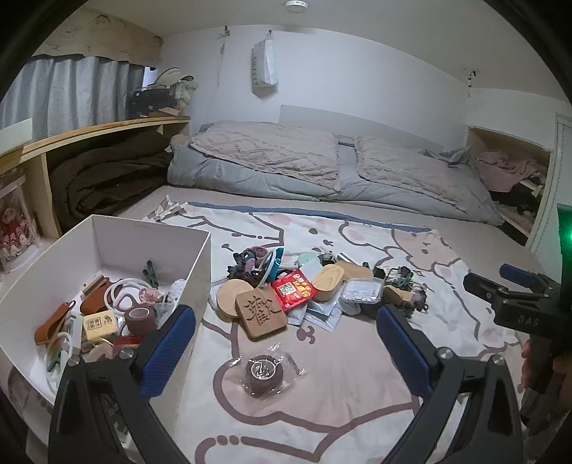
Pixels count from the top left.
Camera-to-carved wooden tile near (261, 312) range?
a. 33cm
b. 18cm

a. 33cm

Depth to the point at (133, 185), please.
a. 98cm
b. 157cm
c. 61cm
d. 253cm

c. 61cm

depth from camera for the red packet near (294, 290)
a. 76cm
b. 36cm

b. 36cm

